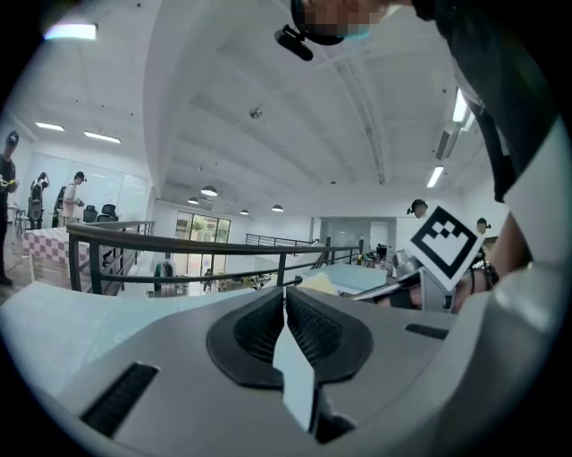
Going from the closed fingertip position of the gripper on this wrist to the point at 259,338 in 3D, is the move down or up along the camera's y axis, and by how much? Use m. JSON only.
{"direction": "down", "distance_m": 0.022}

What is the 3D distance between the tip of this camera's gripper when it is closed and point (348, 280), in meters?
1.396

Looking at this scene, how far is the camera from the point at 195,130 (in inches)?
111.35

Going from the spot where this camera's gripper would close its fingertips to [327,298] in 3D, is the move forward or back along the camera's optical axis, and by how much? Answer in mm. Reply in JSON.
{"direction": "back", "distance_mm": 30}

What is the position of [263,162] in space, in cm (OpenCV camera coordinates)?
(-76.8, -212.8, 449.8)

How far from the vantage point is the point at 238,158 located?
4215mm

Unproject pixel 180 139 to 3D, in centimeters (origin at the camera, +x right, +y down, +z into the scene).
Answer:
(-313.9, -249.0, 301.2)

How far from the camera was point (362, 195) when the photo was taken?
500.0 cm

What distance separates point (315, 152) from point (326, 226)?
327.0 cm

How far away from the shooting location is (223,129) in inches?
116.52

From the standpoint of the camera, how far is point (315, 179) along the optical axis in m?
5.490

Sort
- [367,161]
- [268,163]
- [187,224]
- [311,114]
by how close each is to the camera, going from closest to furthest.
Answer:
[311,114] → [367,161] → [268,163] → [187,224]

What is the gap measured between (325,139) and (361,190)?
294.0 cm

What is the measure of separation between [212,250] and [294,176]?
5.055 metres

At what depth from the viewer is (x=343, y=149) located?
11.266 ft

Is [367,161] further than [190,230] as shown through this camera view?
No

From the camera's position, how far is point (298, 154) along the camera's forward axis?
13.089 feet

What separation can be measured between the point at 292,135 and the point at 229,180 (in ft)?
12.337

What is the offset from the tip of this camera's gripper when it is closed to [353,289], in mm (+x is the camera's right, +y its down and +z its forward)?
(566, 511, 865)

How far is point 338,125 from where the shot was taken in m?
2.606

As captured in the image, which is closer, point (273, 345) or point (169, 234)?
point (273, 345)

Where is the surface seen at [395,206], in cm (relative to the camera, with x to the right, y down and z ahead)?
(423.6, -60.5, 424.4)

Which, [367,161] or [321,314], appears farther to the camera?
[367,161]

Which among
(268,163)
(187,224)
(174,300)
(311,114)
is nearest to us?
(174,300)

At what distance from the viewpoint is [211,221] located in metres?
5.744

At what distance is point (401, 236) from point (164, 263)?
391.60 inches

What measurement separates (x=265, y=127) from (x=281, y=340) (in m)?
3.850
